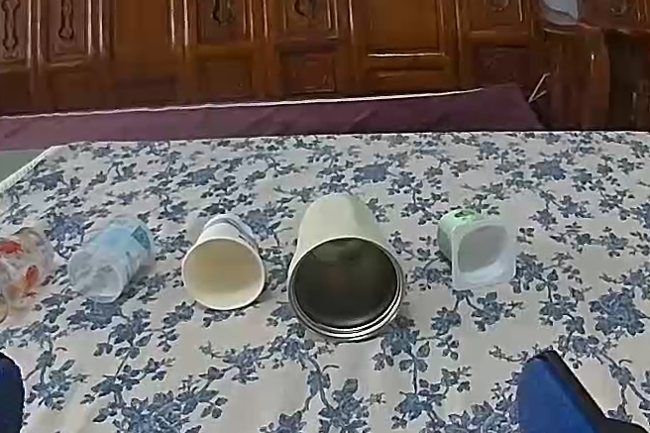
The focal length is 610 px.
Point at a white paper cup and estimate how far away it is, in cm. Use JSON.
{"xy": [224, 266], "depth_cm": 52.9}
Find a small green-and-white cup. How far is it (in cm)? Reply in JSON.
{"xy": [474, 248], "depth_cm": 51.1}
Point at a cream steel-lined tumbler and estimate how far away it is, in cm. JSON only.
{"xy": [343, 270], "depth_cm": 48.6}
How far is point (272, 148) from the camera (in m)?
0.897
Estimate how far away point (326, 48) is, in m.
1.519
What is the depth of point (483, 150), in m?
0.808
